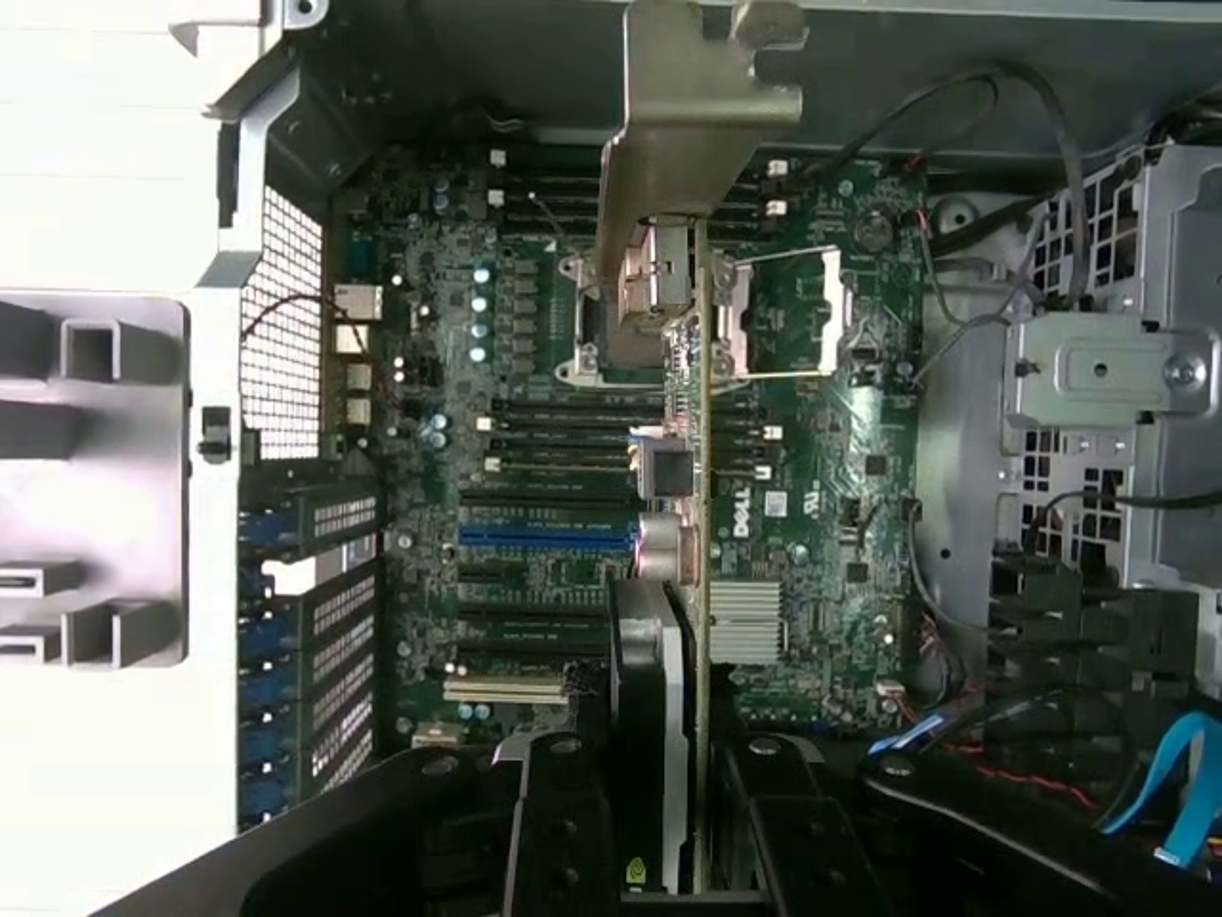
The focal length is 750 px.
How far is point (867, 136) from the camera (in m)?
0.362
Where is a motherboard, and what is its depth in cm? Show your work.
Position in the image: (499, 396)
Edge pixels: (346, 447), (913, 447)
Size in the image = 913 - 346 = 567 px
Real size: about 30.3 cm
Depth = focal length * real size / size in the image = 750 * 30.3 / 567 = 40.1 cm
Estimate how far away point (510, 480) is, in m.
0.404
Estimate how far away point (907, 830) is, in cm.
9.6
